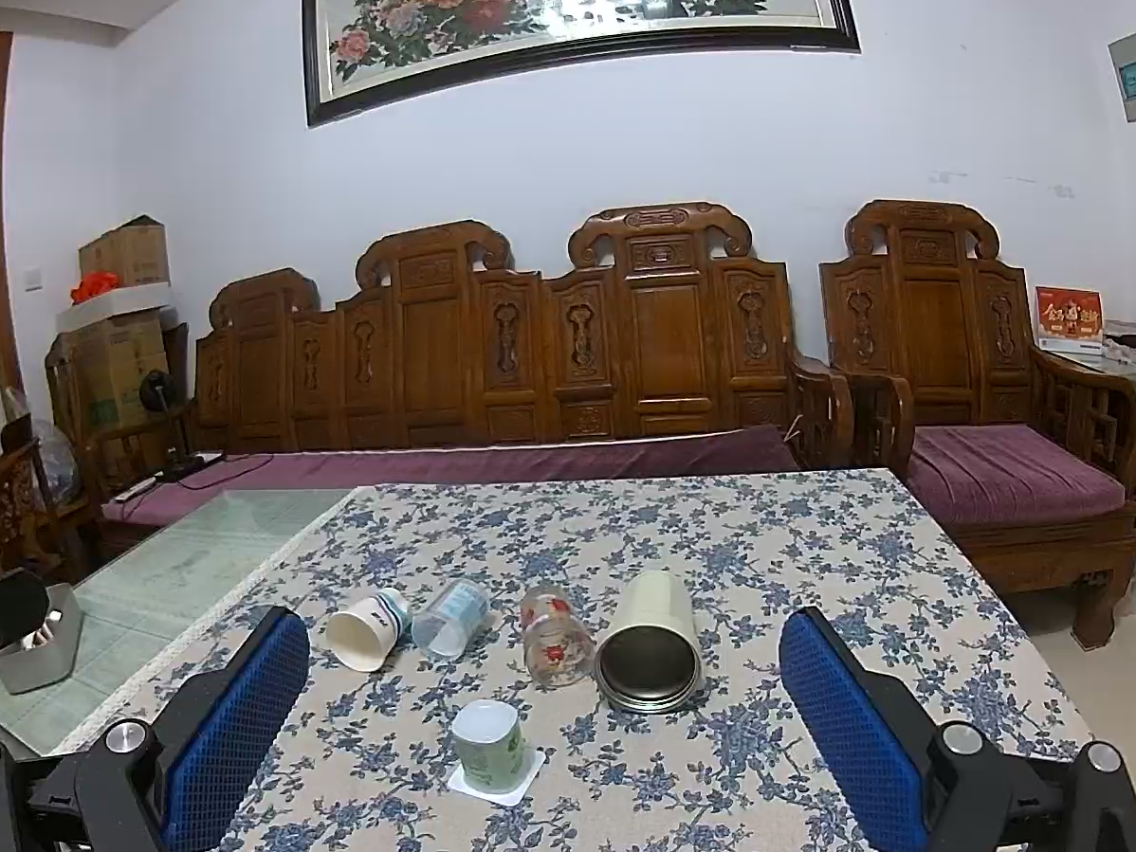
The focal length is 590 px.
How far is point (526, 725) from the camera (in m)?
0.469
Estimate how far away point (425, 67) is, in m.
1.565
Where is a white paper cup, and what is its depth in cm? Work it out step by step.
Position in the image: (370, 624)
Endpoints: (341, 608), (395, 645)
Size in the image = √((395 - 341)² + (645 - 608)²) = 65 px
Actual size ≈ 6.5 cm
Depth = focal length × actual size / size in the image = 590 × 6.5 / 65 = 59.0 cm
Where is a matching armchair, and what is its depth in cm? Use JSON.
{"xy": [1013, 444], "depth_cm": 113.6}
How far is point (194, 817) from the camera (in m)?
0.061
